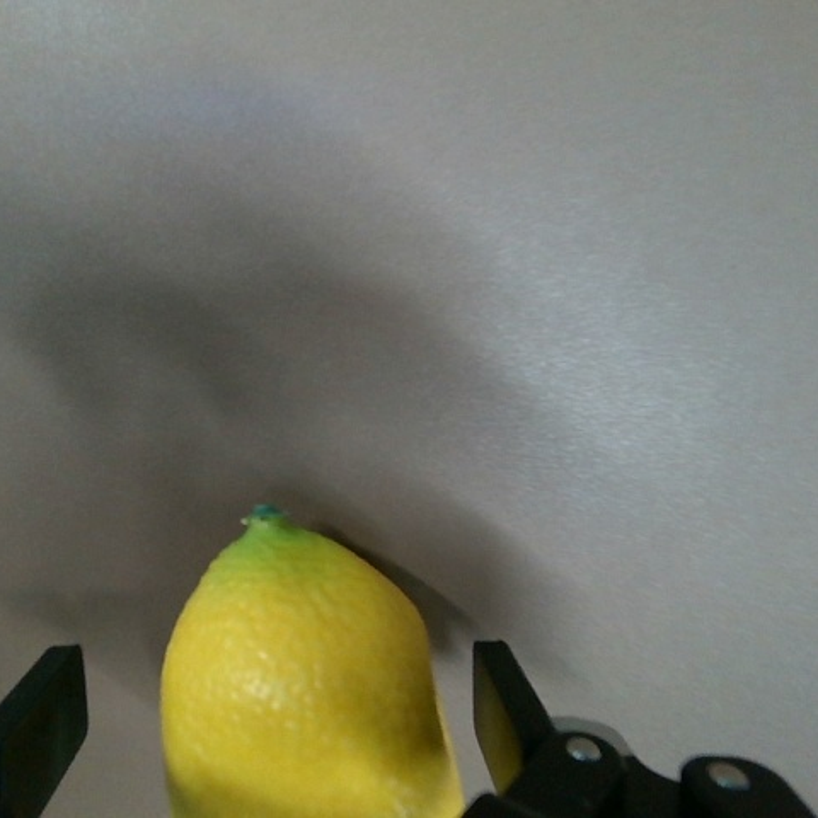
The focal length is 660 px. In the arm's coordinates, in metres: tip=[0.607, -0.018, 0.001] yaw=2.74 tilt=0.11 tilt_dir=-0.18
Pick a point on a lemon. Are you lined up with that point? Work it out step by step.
Lemon: pixel (295, 682)
Spot straight below the gripper: (281, 651)
Offset right in the picture ≈ 0.009 m
Offset up in the picture ≈ 0.017 m (measured in the arm's xy plane; from this camera angle, the point appears below the landing spot)
Picture right, in the arm's axes = (cos(yaw), sin(yaw)) = (cos(2.74), sin(2.74)) = (-0.920, 0.391)
Picture up, in the arm's axes = (-sin(yaw), cos(yaw)) = (-0.391, -0.920)
Move = offset right × picture right + offset up × picture up = 0.009 × (-0.920, 0.391) + 0.017 × (-0.391, -0.920) = (-0.015, -0.012) m
Target = tip + move = (0.607, -0.018) + (-0.015, -0.012) = (0.592, -0.030) m
Length of the move = √((-0.015)² + (-0.012)²) = 0.019 m
Lined up (within 0.02 m)? 0.019 < 0.02, so yes
